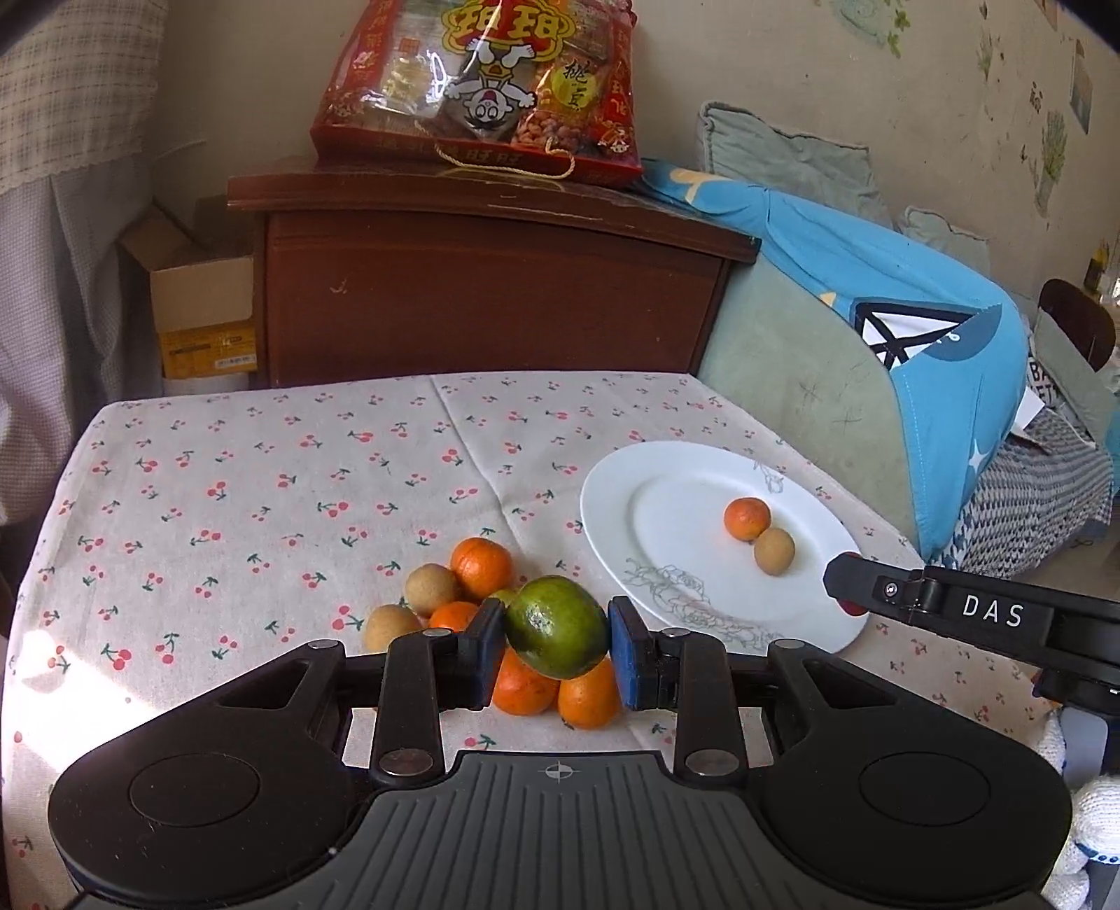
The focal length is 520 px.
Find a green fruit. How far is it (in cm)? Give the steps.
Location: (558, 630)
Endpoints: (520, 591), (595, 666)
Apparent size = sqrt((595 - 520)**2 + (666 - 591)**2) = 106 px
Physical size ~ 2.9 cm
Distance from the camera = focal length * physical size / apparent size = 520 * 2.9 / 106 = 14.2 cm
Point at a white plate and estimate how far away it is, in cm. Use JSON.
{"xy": [655, 500], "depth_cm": 34.4}
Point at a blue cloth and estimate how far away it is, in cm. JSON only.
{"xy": [958, 393], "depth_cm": 29.9}
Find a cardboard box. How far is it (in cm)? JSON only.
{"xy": [200, 295], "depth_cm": 41.9}
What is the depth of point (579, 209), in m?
0.391
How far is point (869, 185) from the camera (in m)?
0.803
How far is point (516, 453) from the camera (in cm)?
35.7
